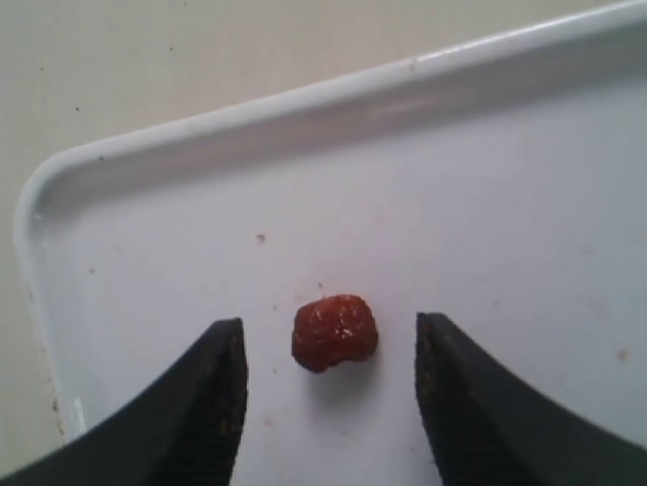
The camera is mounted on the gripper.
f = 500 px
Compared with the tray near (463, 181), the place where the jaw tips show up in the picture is lower.
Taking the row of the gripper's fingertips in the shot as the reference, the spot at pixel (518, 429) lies below it.
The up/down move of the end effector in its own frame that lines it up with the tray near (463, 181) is 3 cm up.
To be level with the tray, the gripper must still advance 3 cm.
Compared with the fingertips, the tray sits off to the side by 4 cm to the right.
